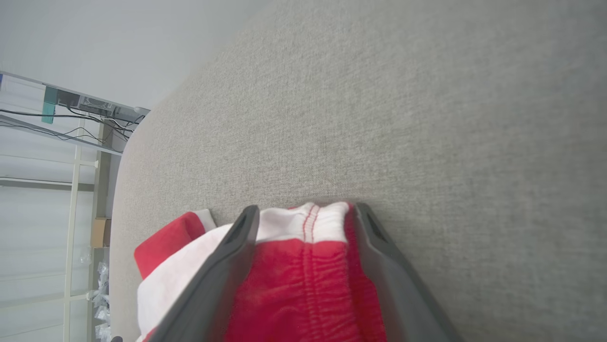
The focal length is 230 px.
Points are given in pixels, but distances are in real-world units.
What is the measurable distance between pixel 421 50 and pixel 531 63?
4.0 centimetres

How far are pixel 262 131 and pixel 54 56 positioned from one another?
2.314 feet

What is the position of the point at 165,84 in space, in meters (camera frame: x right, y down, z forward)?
(-0.396, -0.244, 0.664)

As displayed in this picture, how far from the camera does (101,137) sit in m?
1.294

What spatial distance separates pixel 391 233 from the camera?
0.091m

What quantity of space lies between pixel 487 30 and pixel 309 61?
9.4cm

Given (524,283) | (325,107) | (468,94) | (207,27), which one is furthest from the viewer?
(207,27)

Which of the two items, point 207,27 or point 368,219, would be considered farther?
point 207,27

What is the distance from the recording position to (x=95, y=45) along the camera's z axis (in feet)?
1.663

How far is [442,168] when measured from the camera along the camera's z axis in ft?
0.278

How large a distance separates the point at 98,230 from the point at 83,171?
0.427 meters

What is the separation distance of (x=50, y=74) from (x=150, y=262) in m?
0.750

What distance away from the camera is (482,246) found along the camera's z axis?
7.2 centimetres

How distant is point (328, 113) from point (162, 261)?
0.148 metres

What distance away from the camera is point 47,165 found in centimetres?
144.0

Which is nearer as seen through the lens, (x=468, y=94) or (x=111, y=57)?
(x=468, y=94)

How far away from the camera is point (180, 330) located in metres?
0.054

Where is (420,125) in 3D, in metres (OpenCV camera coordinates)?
(0.048, -0.018, 0.094)

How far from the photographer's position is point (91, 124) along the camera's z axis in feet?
4.147

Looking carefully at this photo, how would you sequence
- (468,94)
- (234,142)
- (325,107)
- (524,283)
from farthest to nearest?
(234,142) > (325,107) > (468,94) > (524,283)

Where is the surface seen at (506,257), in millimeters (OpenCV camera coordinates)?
(62, 27, 68)

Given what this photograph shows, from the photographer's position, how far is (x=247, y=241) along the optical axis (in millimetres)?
85

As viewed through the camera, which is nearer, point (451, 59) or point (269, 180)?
point (451, 59)
